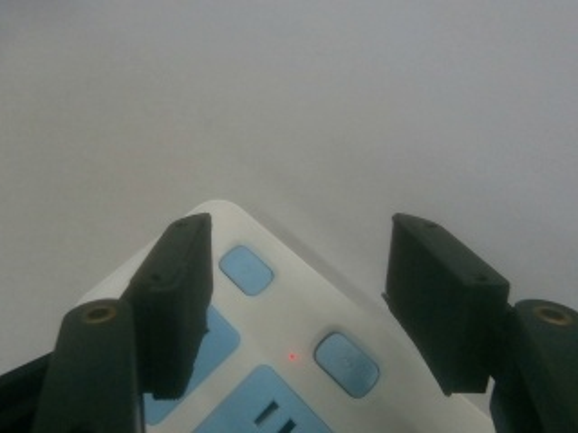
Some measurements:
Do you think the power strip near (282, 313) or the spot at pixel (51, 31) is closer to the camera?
power strip near (282, 313)

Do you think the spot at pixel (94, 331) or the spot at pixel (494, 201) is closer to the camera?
spot at pixel (94, 331)

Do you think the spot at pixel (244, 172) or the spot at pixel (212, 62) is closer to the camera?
spot at pixel (244, 172)

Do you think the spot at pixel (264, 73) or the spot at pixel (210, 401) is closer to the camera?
spot at pixel (210, 401)

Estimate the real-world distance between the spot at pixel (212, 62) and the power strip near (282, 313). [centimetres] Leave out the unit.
17

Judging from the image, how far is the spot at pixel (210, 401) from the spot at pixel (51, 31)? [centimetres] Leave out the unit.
26

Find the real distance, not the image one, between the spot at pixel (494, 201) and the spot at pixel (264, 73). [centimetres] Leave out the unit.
13

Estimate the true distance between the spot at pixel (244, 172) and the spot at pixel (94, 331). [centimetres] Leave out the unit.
13

